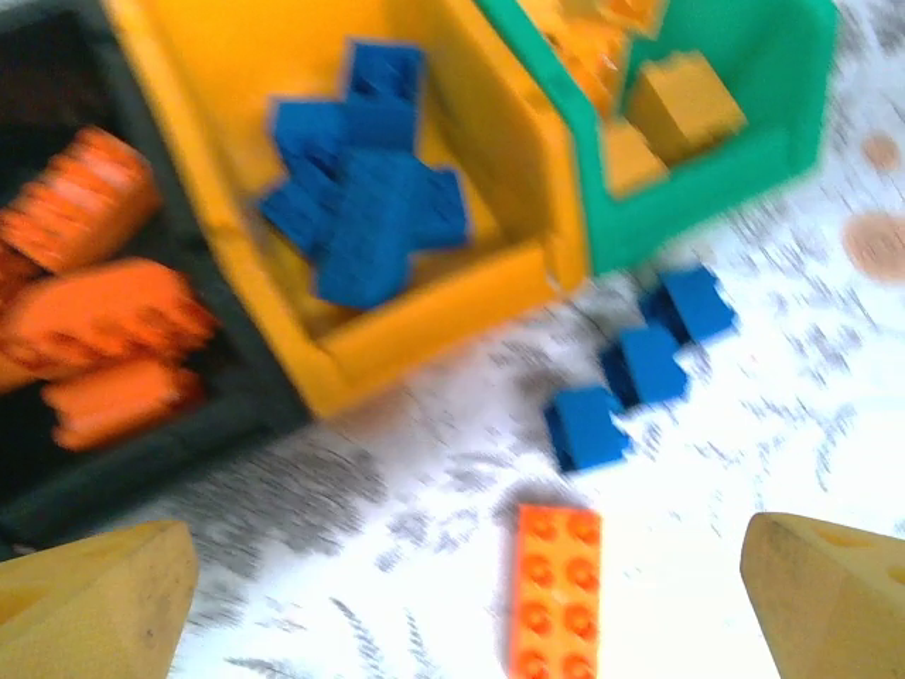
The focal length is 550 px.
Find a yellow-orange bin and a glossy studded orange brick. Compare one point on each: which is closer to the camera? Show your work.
Yellow-orange bin: at (212, 62), depth ≈ 24.2 cm
Glossy studded orange brick: at (557, 550), depth ≈ 20.3 cm
Compare the depths: 20.3 < 24.2
Closer: glossy studded orange brick
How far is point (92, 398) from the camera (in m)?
0.202
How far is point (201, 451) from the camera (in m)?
0.195
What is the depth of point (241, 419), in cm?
19.4
